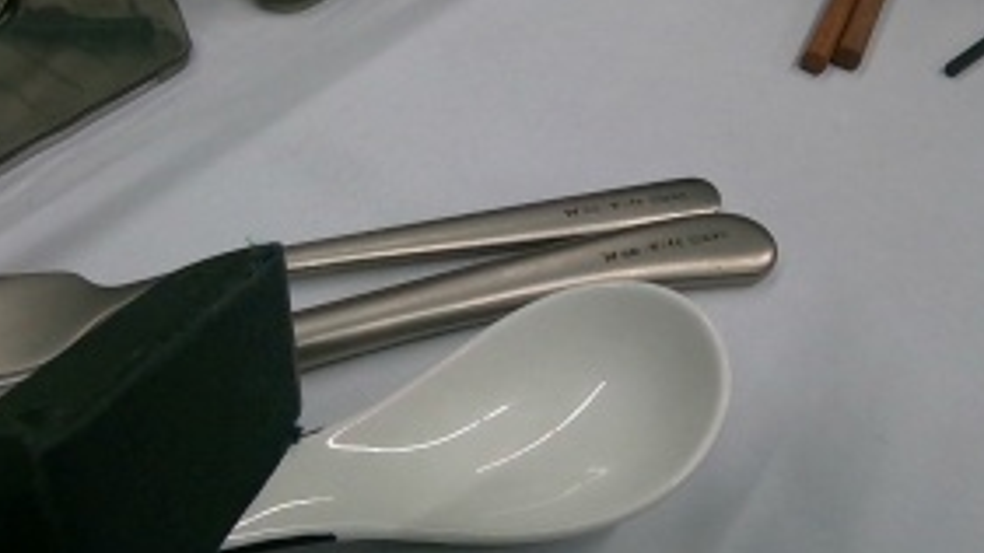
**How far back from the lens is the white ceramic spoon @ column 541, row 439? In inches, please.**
5.1 inches

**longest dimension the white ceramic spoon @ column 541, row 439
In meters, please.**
0.070 meters

